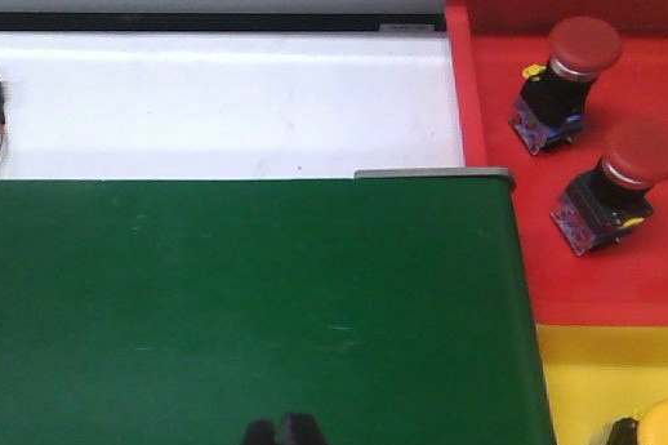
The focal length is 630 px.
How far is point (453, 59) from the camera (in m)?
0.404
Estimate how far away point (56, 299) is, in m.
0.296
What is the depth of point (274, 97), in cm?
43.2
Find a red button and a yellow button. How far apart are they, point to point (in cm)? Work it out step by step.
Red button: pixel (586, 44), depth: about 34.3 cm
Yellow button: pixel (666, 425), depth: about 25.5 cm
Gap in the image plane: about 18.6 cm
Depth gap = 34.3 - 25.5 = 8.8 cm
Distance = sqrt(gap in the image plane^2 + depth gap^2) = sqrt(18.6^2 + 8.8^2) = 20.6 cm
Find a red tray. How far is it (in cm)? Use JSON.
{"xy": [635, 283], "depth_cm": 36.3}
